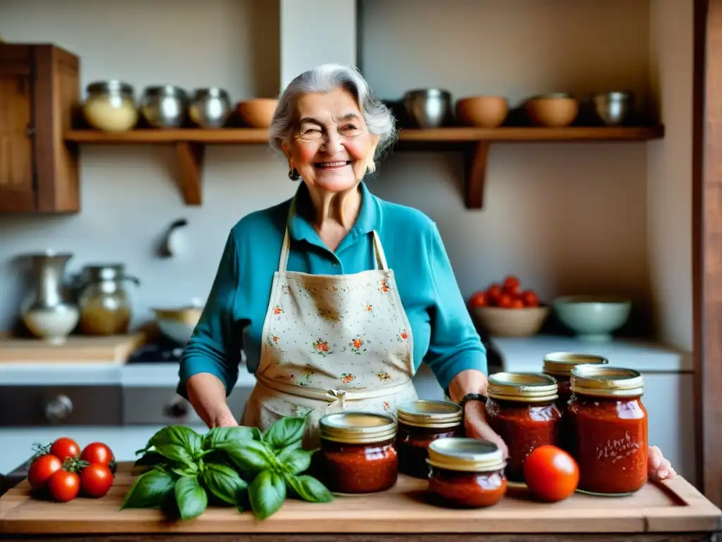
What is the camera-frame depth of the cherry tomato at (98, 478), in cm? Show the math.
Opposite edges: (96, 463), (96, 497)
Physical span across the view ~ 5.2 cm
Span in the image = 497 - 463 = 34 px
Focal length ~ 830 px
Distance = focal length * physical span / span in the image = 830 * 5.2 / 34 = 126.9 cm
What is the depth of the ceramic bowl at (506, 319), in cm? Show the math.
Opposite edges: (473, 315), (548, 314)
Physical span across the view ~ 28.4 cm
Span in the image = sqrt((548 - 473)**2 + (315 - 314)**2) = 75 px
Distance = focal length * physical span / span in the image = 830 * 28.4 / 75 = 314.3 cm
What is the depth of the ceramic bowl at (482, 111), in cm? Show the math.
Opposite edges: (455, 111), (508, 111)
Physical span across the view ~ 19.7 cm
Span in the image = 508 - 455 = 53 px
Distance = focal length * physical span / span in the image = 830 * 19.7 / 53 = 308.5 cm
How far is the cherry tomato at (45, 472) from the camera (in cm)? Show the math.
Opposite edges: (58, 457), (31, 488)
Physical span across the view ~ 6.2 cm
Span in the image = sqrt((58 - 31)**2 + (488 - 457)**2) = 41 px
Distance = focal length * physical span / span in the image = 830 * 6.2 / 41 = 125.5 cm
